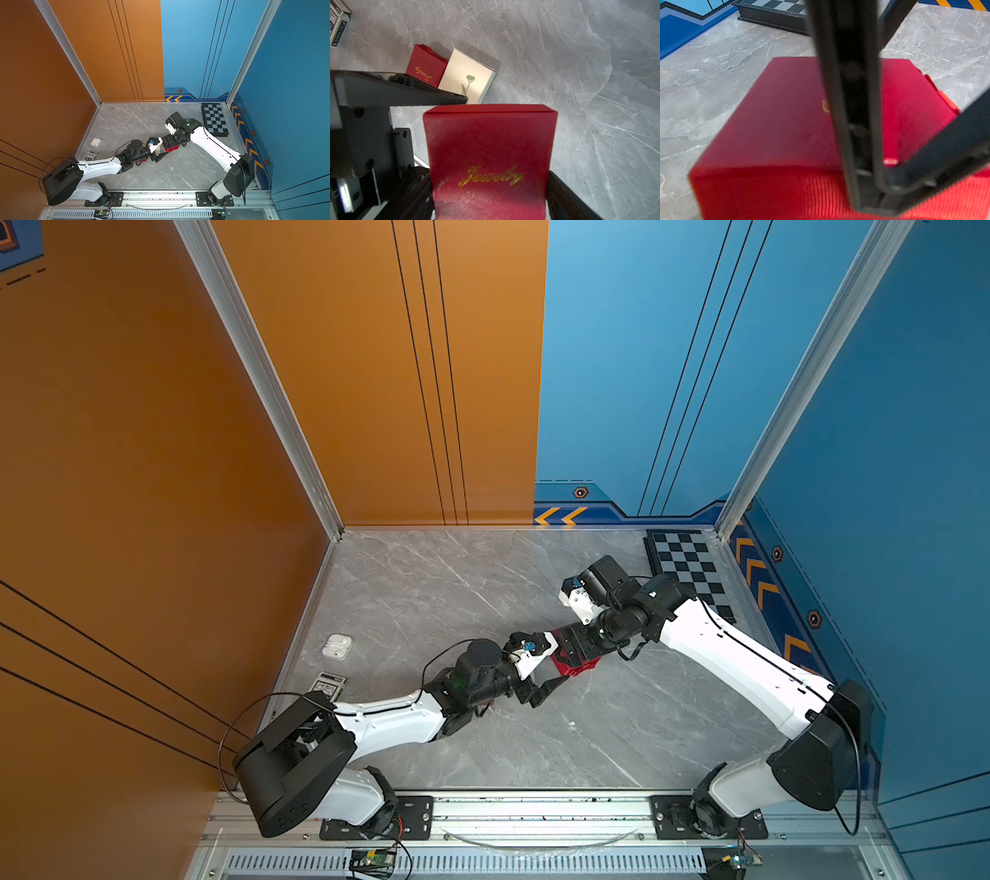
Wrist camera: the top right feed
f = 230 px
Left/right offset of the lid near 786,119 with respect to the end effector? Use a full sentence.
The TCP must translate sideways to align with the lid near 786,119, by 20 mm to the left.
